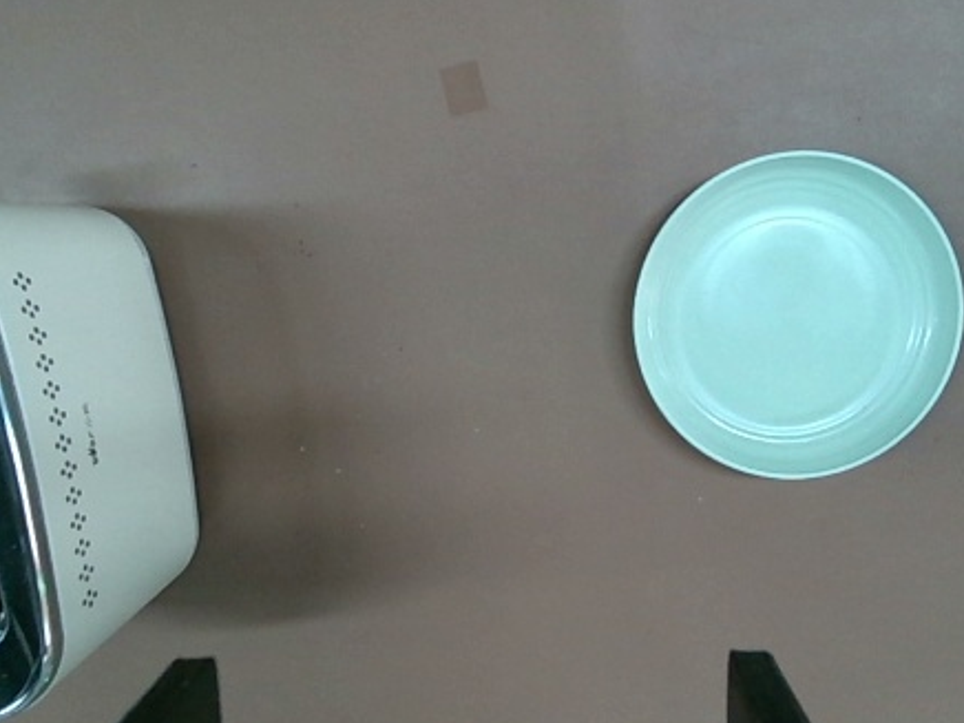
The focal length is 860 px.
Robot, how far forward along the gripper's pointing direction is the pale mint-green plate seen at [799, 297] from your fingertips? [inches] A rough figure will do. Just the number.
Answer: 15
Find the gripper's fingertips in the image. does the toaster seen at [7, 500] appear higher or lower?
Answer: higher
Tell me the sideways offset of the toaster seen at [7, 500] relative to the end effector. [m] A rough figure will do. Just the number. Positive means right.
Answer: -0.23
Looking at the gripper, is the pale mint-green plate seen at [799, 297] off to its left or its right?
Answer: right
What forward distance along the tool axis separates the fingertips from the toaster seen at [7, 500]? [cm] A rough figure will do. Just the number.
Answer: 22
